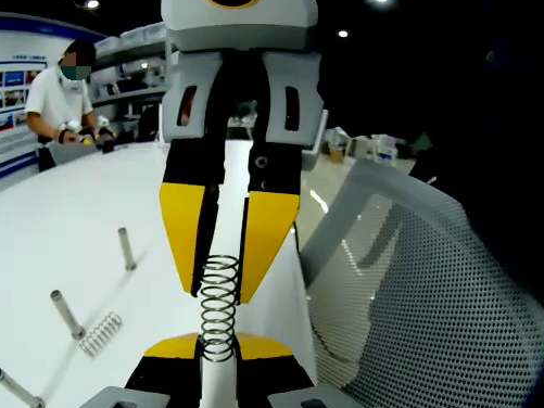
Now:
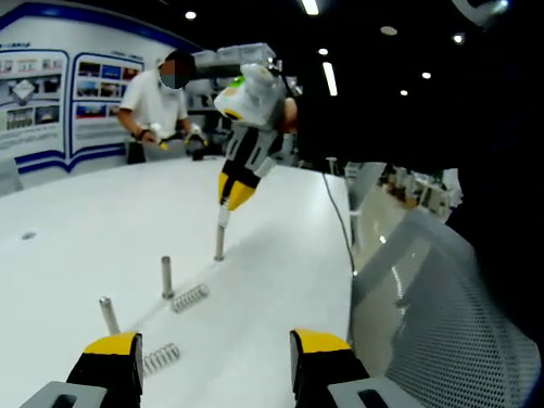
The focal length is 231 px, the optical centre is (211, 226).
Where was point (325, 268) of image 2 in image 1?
hidden
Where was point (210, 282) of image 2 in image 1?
[124, 303]
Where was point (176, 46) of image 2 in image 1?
[78, 38]
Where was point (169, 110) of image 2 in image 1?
[74, 106]
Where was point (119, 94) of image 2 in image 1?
[24, 100]
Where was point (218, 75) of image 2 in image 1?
[123, 60]
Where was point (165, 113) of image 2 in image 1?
[70, 110]
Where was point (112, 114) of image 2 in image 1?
[19, 123]
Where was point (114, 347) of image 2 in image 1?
on the gripper
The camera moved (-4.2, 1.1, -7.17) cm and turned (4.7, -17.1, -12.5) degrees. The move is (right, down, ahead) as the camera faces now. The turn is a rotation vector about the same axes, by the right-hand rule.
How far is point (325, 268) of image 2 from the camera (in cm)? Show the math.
In image 1: hidden, so can't triangulate
Estimated depth ≈ 36.6 cm
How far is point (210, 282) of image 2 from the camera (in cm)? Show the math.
In image 1: (124, 303)
Lens distortion: too large to triangulate
Estimated depth ≈ 32.2 cm
